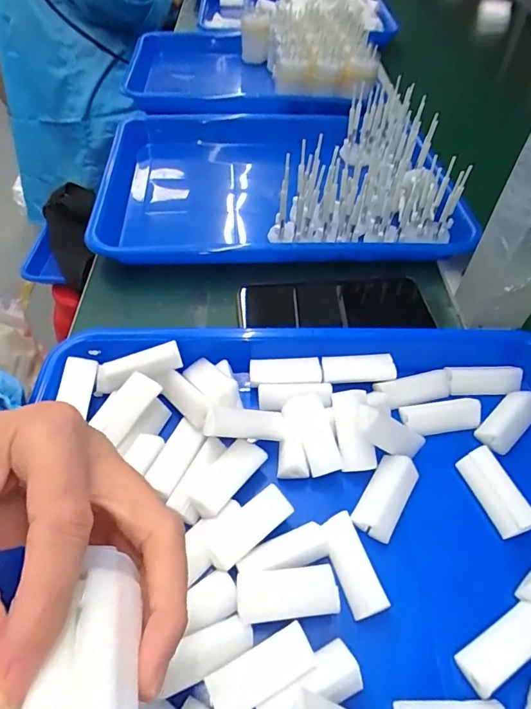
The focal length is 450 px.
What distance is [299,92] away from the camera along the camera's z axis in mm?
569

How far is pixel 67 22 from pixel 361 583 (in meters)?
1.07

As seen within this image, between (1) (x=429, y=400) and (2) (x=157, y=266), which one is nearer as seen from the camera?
(1) (x=429, y=400)

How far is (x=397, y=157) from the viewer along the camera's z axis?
461 mm

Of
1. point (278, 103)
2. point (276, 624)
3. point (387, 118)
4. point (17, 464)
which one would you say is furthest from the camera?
point (278, 103)

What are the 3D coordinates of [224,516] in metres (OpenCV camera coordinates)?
(-0.021, 0.082, 0.229)

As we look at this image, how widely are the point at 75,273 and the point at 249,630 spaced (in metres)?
0.62

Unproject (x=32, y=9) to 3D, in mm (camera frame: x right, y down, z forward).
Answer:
(-429, -634, 836)

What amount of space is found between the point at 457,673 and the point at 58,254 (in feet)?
2.40

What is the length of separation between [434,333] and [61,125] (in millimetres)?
966

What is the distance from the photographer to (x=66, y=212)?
81.5 cm

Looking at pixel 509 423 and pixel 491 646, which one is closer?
pixel 491 646

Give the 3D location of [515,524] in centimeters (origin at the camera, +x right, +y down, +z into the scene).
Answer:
(12.8, 8.7, 23.2)

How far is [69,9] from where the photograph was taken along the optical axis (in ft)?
2.76

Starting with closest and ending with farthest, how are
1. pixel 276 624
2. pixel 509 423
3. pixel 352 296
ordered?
1. pixel 276 624
2. pixel 509 423
3. pixel 352 296

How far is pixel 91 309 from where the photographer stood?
13.96 inches

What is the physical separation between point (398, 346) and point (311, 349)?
0.194ft

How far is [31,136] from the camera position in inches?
39.77

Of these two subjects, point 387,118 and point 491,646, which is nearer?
point 491,646

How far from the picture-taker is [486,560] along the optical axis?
0.23 m

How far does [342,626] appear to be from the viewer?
0.692ft

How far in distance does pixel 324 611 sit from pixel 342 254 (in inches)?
10.45

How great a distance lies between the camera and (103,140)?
92.2cm
